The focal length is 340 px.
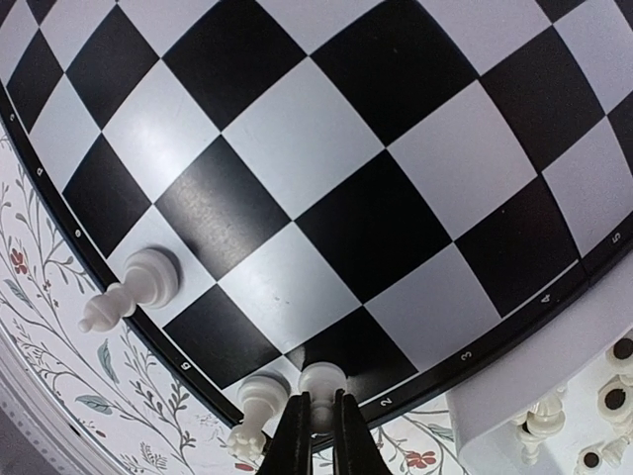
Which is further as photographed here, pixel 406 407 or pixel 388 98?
pixel 406 407

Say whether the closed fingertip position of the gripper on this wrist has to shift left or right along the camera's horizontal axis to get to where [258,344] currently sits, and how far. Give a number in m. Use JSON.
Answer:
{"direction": "left", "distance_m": 0.021}

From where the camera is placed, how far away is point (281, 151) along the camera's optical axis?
0.286 feet

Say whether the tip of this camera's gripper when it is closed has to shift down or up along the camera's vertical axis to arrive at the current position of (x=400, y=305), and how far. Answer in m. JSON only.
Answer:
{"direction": "up", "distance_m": 0.032}

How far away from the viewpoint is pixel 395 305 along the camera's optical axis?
95 mm

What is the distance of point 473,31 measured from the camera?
0.236 feet

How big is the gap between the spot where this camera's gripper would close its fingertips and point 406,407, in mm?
33

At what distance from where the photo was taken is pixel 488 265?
0.088 metres

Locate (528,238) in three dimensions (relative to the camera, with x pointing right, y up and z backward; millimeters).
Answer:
(61, -1, -85)

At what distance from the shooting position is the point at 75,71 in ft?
0.285

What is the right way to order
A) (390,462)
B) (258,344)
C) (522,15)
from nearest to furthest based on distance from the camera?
(522,15) < (258,344) < (390,462)

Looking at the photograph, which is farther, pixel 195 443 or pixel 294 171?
pixel 195 443

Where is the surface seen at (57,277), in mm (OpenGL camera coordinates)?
(-129, -21, -132)

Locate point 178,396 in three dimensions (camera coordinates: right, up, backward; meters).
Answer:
(-0.067, -0.077, -0.139)

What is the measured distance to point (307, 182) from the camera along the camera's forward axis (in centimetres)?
8.8

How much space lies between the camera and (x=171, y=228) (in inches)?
3.81

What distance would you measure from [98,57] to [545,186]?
0.145 m

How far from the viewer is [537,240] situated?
0.278ft

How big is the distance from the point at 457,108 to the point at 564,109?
0.034 metres

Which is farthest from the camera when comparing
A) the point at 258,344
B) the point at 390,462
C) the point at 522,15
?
the point at 390,462

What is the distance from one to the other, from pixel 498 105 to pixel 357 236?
53mm

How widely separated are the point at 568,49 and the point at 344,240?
0.289 feet

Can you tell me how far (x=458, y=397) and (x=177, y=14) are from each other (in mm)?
152

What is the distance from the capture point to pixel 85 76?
0.087 meters

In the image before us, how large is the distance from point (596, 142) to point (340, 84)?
78 mm

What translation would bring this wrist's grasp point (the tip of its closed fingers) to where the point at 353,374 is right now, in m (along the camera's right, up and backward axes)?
(0.010, 0.007, -0.010)

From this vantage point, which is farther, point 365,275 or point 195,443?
point 195,443
